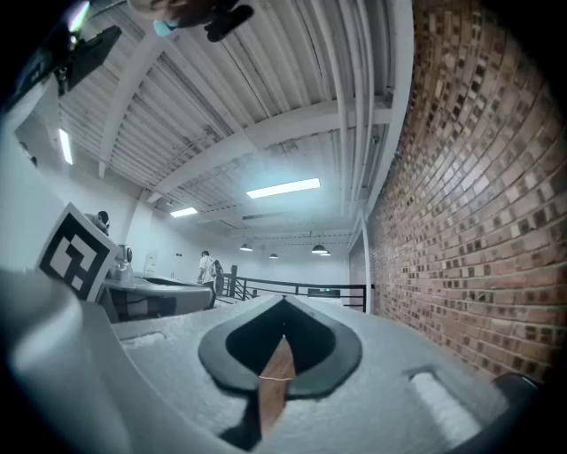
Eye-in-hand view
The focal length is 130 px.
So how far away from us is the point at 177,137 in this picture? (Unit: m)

1.614 meters

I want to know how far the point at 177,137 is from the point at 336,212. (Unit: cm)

380.9 centimeters

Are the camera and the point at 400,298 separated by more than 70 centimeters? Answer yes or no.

yes

